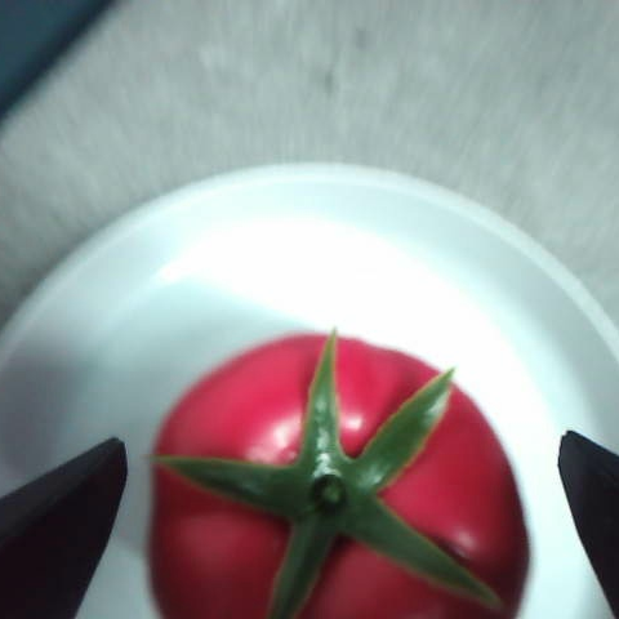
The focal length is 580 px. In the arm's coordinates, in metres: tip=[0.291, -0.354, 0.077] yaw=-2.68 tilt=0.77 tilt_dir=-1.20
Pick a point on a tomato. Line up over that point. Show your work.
Tomato: pixel (335, 503)
Going straight down, the gripper lands at: (349, 450)
Offset right in the picture: about -0.004 m
Offset up in the picture: about -0.013 m
Picture right, in the arm's axes = (cos(yaw), sin(yaw)) = (cos(-2.68), sin(-2.68)) = (-0.895, -0.445)
Picture up, in the arm's axes = (-sin(yaw), cos(yaw)) = (0.445, -0.895)
Move = offset right * picture right + offset up * picture up = -0.004 * (-0.895, -0.445) + (-0.013) * (0.445, -0.895) = (-0.002, 0.013) m
Target = tip + move = (0.291, -0.354) + (-0.002, 0.013) = (0.289, -0.341) m
Distance to move = sqrt((-0.002)^2 + 0.013^2) = 0.013 m
Lined up to begin with (within 0.02 m)? 0.013 < 0.02, so yes
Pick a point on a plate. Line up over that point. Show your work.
Plate: pixel (78, 335)
Going straight down, the gripper lands at: (349, 450)
Offset right in the picture: about -0.072 m
Offset up in the picture: about 0.037 m
Picture right, in the arm's axes = (cos(yaw), sin(yaw)) = (cos(-2.68), sin(-2.68)) = (-0.895, -0.445)
Picture up, in the arm's axes = (-sin(yaw), cos(yaw)) = (0.445, -0.895)
Move = offset right * picture right + offset up * picture up = -0.072 * (-0.895, -0.445) + 0.037 * (0.445, -0.895) = (0.081, -0.001) m
Target = tip + move = (0.291, -0.354) + (0.081, -0.001) = (0.372, -0.355) m
Distance to move = sqrt(0.081^2 + (-0.001)^2) = 0.081 m
Lined up to begin with (within 0.02 m)? 0.081 >= 0.02, so no
